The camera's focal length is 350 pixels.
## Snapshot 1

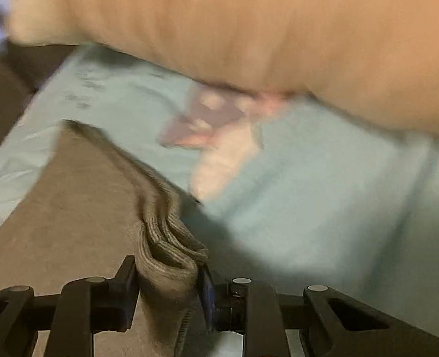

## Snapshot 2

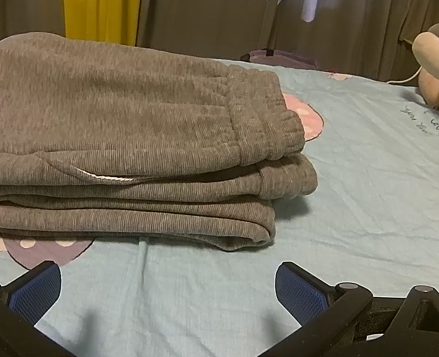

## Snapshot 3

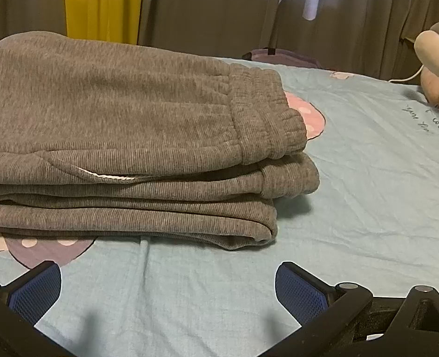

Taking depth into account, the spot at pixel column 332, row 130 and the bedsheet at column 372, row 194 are 11.9cm apart.
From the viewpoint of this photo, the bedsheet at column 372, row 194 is 32.9cm away.
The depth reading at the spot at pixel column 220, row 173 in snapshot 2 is 24.4cm.
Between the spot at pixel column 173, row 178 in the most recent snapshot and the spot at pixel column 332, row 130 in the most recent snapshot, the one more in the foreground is the spot at pixel column 173, row 178 in the most recent snapshot.
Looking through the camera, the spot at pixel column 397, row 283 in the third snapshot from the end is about 14.2cm away.
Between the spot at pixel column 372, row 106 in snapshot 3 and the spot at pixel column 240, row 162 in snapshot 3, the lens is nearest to the spot at pixel column 240, row 162 in snapshot 3.
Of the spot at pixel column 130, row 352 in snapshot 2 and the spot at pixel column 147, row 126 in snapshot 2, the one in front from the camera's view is the spot at pixel column 130, row 352 in snapshot 2.
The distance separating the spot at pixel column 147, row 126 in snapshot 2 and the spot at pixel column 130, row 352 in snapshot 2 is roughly 16.7cm.
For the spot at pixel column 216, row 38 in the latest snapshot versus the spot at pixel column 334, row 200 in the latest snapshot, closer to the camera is the spot at pixel column 334, row 200 in the latest snapshot.
